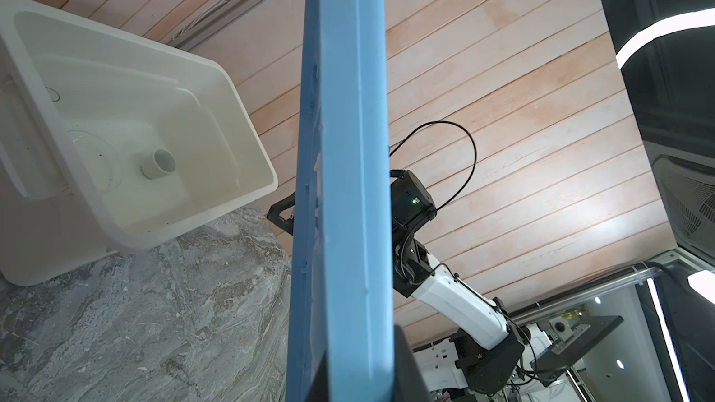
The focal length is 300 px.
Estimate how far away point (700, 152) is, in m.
2.073
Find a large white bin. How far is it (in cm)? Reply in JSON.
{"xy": [76, 96], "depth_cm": 39.5}
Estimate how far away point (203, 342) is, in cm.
48.5
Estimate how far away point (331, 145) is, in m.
0.066
